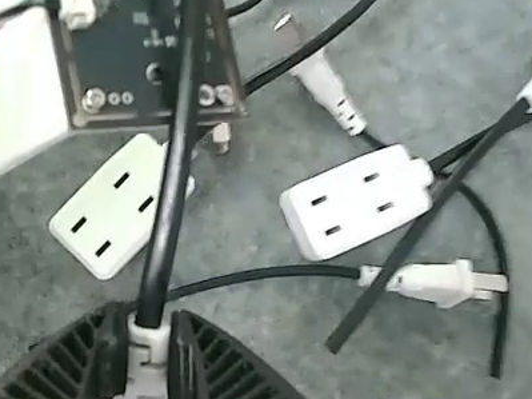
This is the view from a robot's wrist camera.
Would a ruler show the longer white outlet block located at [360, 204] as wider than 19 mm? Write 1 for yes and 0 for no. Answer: 1
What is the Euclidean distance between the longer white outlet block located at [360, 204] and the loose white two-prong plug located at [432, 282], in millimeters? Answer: 39 mm
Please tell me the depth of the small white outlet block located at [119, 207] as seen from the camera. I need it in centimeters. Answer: I'd say 21.1 cm.
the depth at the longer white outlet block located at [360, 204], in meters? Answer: Estimated at 0.220 m.
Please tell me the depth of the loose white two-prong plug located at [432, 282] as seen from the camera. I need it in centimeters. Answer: That's 22.3 cm.
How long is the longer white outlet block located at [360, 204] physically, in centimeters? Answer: It's about 5.6 cm long.
